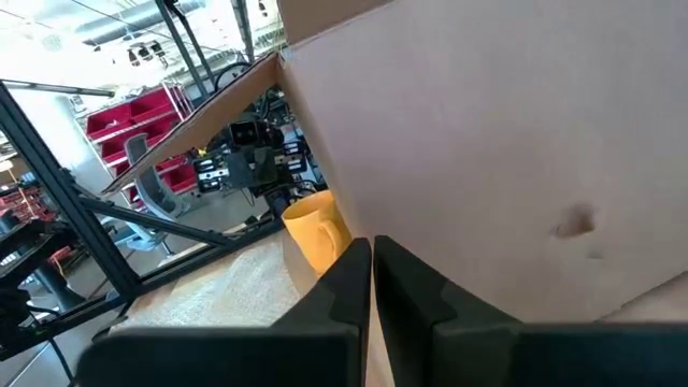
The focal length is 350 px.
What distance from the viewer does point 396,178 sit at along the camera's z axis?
20.5 cm

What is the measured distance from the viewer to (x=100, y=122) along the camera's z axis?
11.107 feet

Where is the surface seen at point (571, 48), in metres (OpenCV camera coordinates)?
(0.134, -0.086, 0.203)

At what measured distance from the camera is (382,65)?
189 millimetres

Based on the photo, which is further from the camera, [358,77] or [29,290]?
[29,290]

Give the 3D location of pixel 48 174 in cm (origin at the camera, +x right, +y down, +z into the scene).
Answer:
(-57.1, -3.9, 66.8)

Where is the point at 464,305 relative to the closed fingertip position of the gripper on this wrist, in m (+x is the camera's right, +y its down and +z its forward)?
(0.011, 0.001, -0.047)

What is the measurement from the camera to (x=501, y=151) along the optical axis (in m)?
0.212

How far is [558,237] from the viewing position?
234 millimetres

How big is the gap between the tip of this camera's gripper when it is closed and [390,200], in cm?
9.9

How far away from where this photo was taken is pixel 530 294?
24.2 cm

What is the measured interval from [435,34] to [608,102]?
0.121 m

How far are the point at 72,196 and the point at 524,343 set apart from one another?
2.836 ft

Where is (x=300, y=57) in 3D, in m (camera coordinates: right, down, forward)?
(-0.023, -0.072, 0.183)

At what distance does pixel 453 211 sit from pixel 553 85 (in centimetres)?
9.5

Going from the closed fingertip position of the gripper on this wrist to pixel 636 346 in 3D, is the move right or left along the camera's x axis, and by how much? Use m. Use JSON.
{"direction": "right", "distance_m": 0.018}

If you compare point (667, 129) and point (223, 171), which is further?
point (223, 171)

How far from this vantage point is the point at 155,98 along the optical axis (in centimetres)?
347.1

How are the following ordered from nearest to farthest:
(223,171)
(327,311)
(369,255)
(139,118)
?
(327,311)
(369,255)
(223,171)
(139,118)

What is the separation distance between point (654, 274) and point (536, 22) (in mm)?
207

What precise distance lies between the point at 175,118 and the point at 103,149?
0.758 m

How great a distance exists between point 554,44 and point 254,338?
23.5 cm

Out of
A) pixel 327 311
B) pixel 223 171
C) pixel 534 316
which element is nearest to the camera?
pixel 327 311

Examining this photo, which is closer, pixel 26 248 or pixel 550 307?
pixel 550 307

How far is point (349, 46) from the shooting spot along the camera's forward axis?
0.185 meters

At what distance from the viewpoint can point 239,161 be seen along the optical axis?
22.28 inches

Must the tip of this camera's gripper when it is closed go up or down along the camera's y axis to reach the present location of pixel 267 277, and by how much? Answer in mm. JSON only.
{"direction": "down", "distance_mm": 119}
